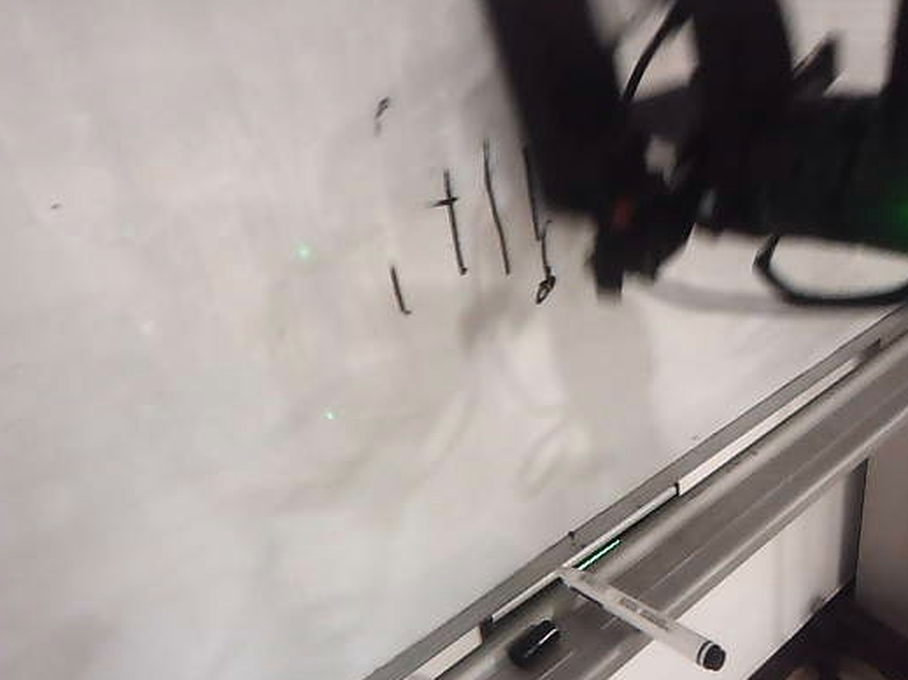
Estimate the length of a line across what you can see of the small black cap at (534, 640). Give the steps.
Real size ~ 3.6 cm
Edge pixels: (512, 661), (554, 624)
Size in the image = sqrt((554 - 512)**2 + (661 - 624)**2) = 56 px
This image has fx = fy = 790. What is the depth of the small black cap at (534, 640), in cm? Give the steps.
Depth = focal length * real size / size in the image = 790 * 3.6 / 56 = 50.8 cm
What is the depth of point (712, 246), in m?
0.528
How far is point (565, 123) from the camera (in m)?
0.376
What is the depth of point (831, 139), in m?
0.288
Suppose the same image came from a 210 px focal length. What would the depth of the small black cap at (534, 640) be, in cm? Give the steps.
Depth = focal length * real size / size in the image = 210 * 3.6 / 56 = 13.5 cm
